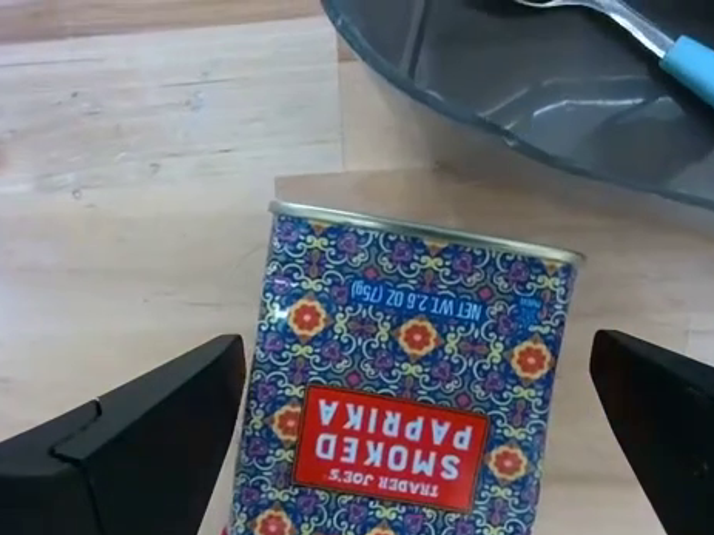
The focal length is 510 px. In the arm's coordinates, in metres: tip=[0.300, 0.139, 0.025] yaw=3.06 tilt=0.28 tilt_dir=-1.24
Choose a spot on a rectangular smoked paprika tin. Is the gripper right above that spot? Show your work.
Rectangular smoked paprika tin: at (414, 310)
Spot straight below the gripper: (431, 359)
Offset right in the picture ≈ -0.003 m
Offset up in the picture ≈ 0.013 m
Picture right, in the arm's axes = (cos(yaw), sin(yaw)) = (cos(3.06), sin(3.06)) = (-0.997, 0.082)
Picture up, in the arm's axes = (-sin(yaw), cos(yaw)) = (-0.082, -0.997)
Move = offset right × picture right + offset up × picture up = -0.003 × (-0.997, 0.082) + 0.013 × (-0.082, -0.997) = (0.002, -0.013) m
New position = tip + move = (0.300, 0.139) + (0.002, -0.013) = (0.302, 0.126) m
Length of the move = √(0.002² + (-0.013)²) = 0.013 m
Lined up (within 0.02 m)? 0.013 < 0.02, so yes
